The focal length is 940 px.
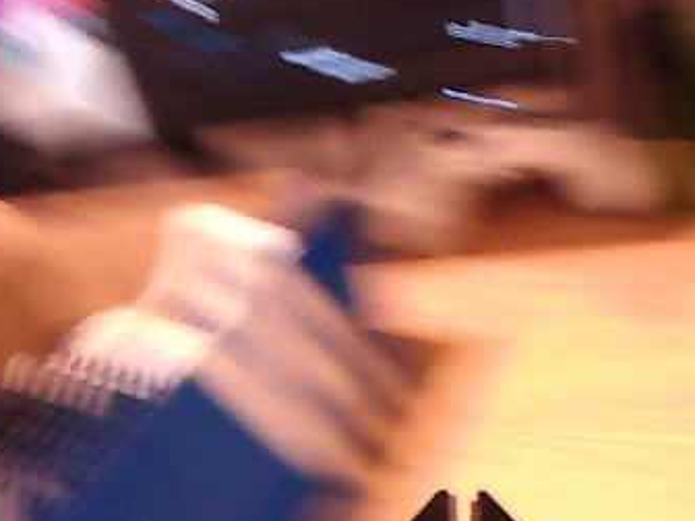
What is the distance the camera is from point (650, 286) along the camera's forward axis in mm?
463

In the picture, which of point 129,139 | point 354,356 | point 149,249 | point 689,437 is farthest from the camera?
point 129,139

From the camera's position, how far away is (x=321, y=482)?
0.372 meters

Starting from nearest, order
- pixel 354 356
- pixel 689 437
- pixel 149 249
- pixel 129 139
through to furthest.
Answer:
1. pixel 689 437
2. pixel 354 356
3. pixel 149 249
4. pixel 129 139

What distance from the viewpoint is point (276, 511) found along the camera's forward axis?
0.342 metres

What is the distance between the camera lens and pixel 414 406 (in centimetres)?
43.1

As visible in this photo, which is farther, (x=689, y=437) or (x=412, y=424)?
(x=412, y=424)

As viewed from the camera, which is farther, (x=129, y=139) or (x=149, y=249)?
(x=129, y=139)

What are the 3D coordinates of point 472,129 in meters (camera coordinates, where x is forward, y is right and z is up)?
(0.583, 0.077, 0.082)

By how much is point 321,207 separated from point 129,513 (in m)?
0.155

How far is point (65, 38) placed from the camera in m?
0.527

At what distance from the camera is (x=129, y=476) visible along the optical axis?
278mm

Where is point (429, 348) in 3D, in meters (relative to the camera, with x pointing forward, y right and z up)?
(0.475, 0.041, -0.045)

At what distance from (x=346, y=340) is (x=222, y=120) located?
0.547 feet

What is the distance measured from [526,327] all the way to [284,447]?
6.45 inches

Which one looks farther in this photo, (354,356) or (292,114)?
(292,114)

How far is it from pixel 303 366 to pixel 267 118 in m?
0.177

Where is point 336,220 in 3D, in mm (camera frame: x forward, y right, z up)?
(393, -5, 17)

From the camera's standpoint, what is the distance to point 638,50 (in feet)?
1.687

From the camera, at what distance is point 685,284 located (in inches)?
17.91

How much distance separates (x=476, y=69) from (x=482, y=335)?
131 mm

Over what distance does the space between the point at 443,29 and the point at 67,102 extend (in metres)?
0.223

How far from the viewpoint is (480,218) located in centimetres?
60.7
